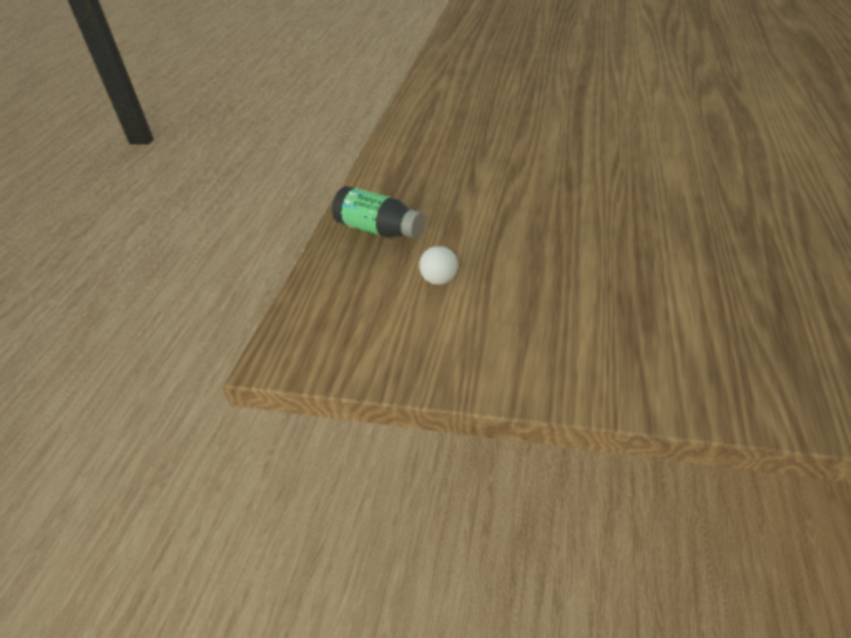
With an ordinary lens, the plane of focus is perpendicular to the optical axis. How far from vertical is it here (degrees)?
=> 42
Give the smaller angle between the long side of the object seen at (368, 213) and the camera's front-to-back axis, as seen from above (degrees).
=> 54
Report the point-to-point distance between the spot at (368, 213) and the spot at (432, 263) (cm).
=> 12.2
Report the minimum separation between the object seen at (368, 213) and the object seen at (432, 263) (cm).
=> 4.6
